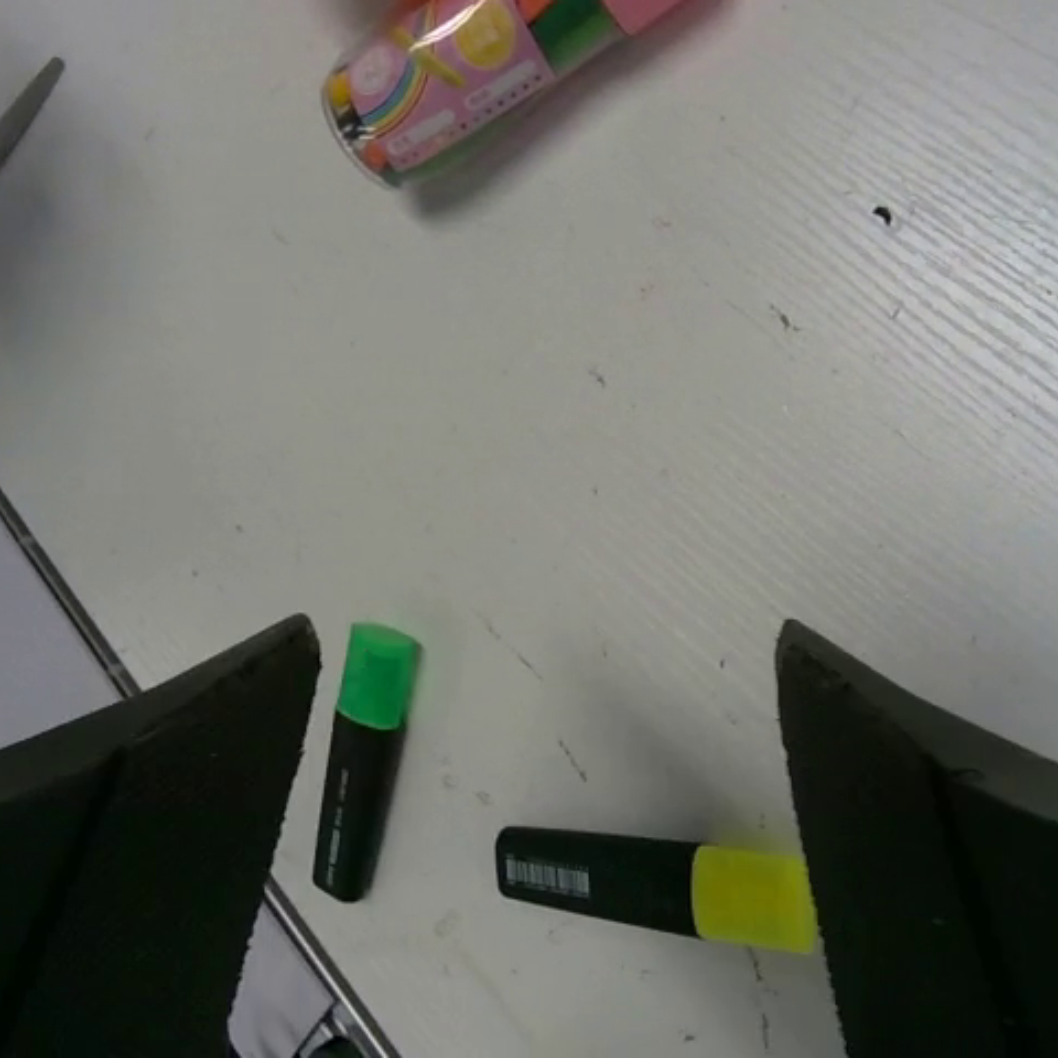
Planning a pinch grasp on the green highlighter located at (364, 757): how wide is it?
About 2.5 centimetres, judging by the image.
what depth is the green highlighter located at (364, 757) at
I'd estimate 31.1 centimetres.
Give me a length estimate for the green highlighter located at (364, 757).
10.5 centimetres or so.
